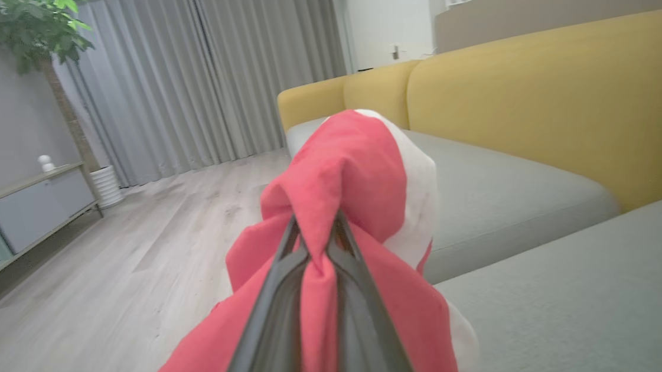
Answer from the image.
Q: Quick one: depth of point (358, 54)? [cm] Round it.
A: 290
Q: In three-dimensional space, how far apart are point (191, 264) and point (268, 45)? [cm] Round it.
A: 269
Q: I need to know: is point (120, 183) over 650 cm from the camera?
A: Nope.
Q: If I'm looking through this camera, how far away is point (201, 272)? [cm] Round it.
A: 124
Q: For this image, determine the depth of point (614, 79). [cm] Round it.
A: 63
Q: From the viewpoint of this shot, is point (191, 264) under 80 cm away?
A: Nope.
